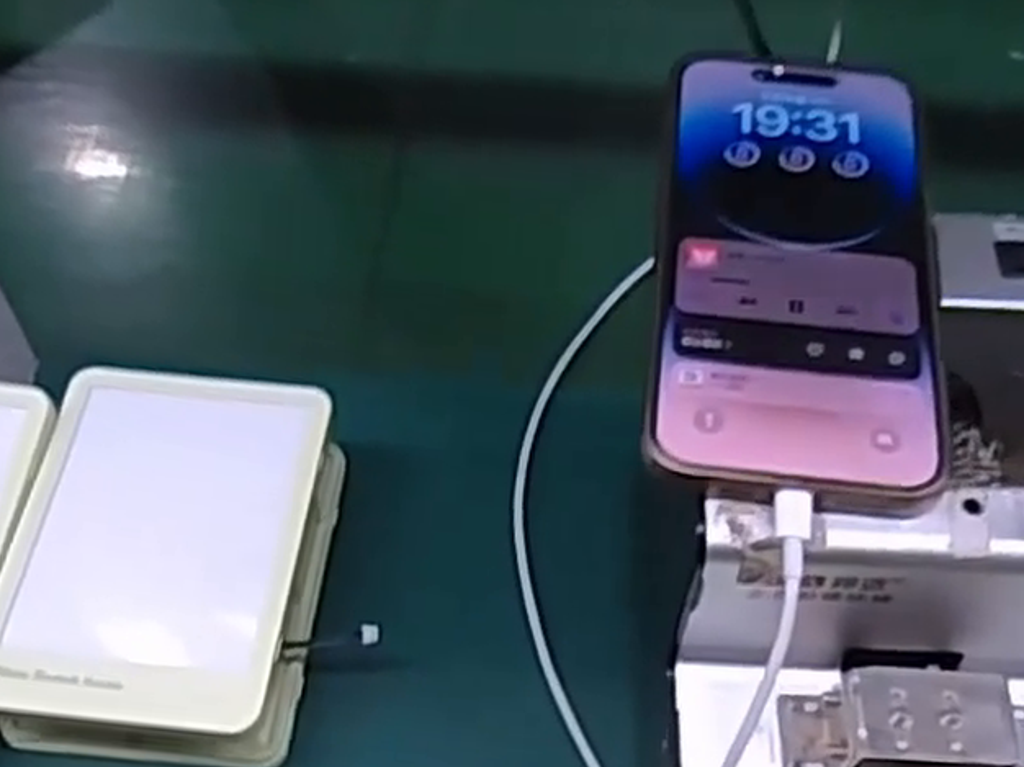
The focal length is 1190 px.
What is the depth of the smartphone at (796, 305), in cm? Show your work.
Edges: (801, 65), (801, 489)
Actual size parallel to the image plane ≈ 12.1 cm
Size in the image = 489 − 65 = 424 px
Depth = focal length × actual size ÷ size in the image = 1190 × 12.1 ÷ 424 = 34.0 cm
